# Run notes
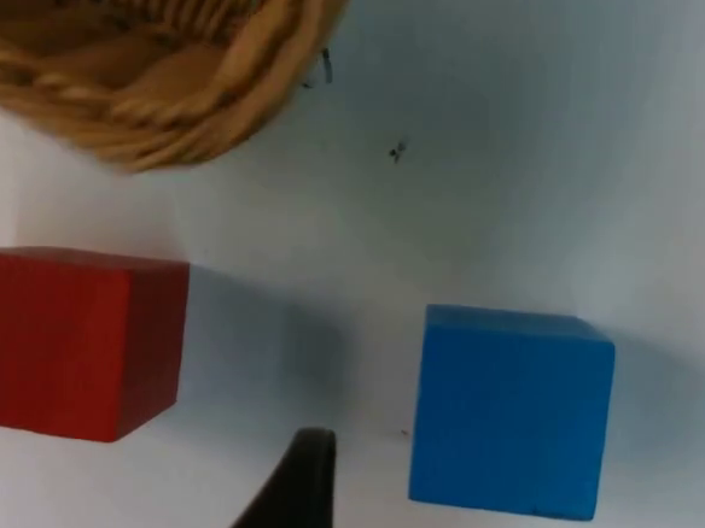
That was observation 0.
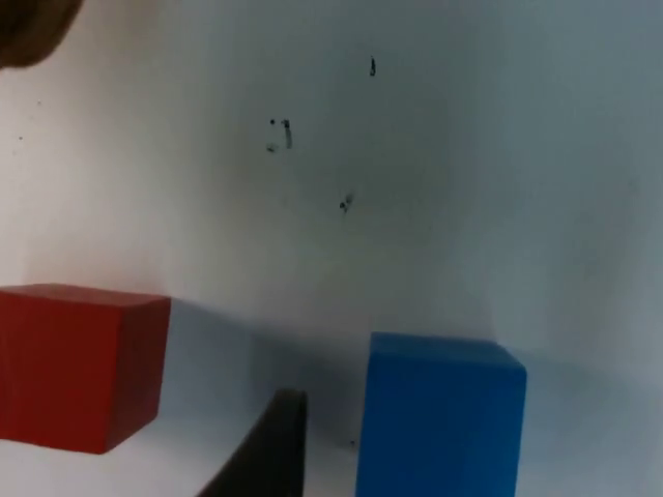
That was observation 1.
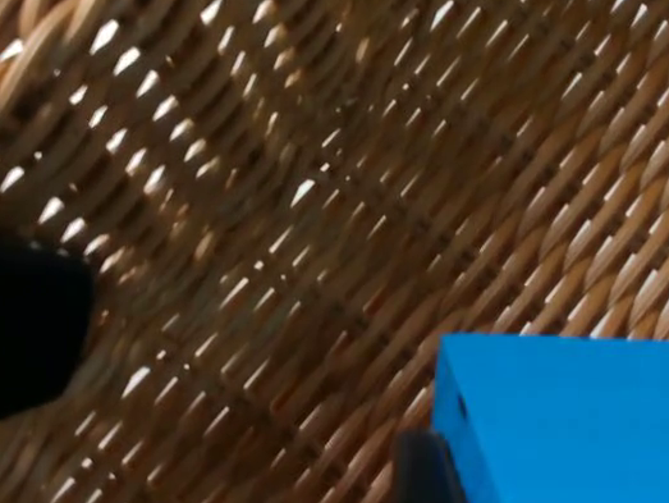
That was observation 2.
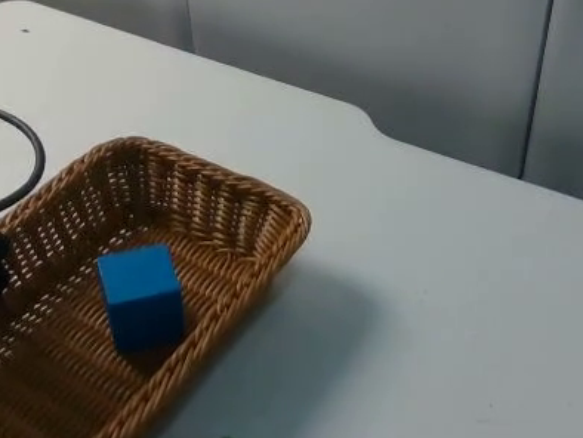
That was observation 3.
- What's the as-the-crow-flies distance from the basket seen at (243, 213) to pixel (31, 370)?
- The straight-line distance between the basket seen at (243, 213) and pixel (31, 370) is 19.9 cm.
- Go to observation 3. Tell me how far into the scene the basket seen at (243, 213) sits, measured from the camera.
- Seen from the camera, the basket seen at (243, 213) lies at a depth of 70.0 cm.
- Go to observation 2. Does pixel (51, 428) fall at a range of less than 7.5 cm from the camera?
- Nope
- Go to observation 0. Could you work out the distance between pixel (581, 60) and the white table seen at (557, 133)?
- A string stretched from pixel (581, 60) to the white table seen at (557, 133) would measure 2.4 cm.
